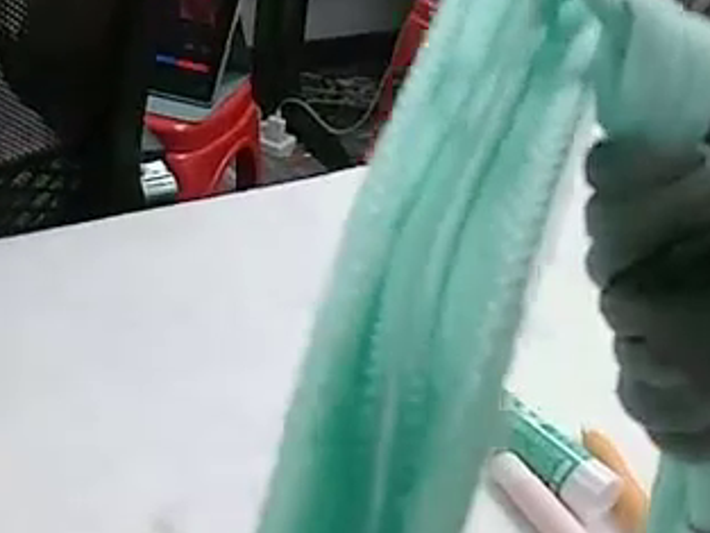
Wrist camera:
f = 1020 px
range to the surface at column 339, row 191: 57.7cm.
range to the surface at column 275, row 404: 41.2cm.
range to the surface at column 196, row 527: 35.1cm.
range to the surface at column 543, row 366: 45.7cm.
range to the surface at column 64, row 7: 63.4cm.
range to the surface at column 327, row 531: 11.3cm.
